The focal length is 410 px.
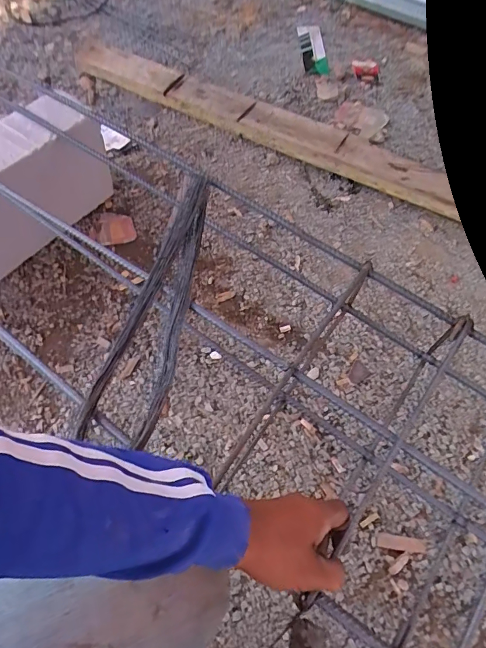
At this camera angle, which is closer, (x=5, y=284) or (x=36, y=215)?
(x=36, y=215)

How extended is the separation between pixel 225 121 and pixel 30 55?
495 millimetres

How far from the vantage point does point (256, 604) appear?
0.558 meters

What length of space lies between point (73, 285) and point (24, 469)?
596mm

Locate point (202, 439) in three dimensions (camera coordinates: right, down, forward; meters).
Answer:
(-0.065, 0.185, 0.659)

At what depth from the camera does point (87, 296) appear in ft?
2.517

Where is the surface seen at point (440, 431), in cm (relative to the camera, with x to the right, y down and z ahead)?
(33.4, 18.2, 70.0)

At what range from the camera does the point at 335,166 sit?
3.202 feet

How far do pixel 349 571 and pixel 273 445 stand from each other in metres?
0.203

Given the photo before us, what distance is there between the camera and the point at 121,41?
3.917ft

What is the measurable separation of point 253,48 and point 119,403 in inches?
46.65

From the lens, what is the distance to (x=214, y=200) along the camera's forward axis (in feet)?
3.049

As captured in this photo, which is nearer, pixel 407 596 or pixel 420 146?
pixel 407 596

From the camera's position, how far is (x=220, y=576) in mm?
387

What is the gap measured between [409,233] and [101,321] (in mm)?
680

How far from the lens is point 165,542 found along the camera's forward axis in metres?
0.291

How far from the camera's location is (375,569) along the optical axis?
59.3 centimetres

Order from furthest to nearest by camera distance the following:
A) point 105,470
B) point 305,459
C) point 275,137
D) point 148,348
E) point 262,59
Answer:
point 262,59
point 275,137
point 148,348
point 305,459
point 105,470

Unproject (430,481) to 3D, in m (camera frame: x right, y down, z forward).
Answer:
(0.300, 0.251, 0.661)

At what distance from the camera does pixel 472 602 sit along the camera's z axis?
1.880 ft

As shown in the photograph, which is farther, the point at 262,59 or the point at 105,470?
the point at 262,59

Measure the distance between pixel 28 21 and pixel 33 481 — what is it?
120.1 cm

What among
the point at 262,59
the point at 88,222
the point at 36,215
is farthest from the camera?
the point at 262,59
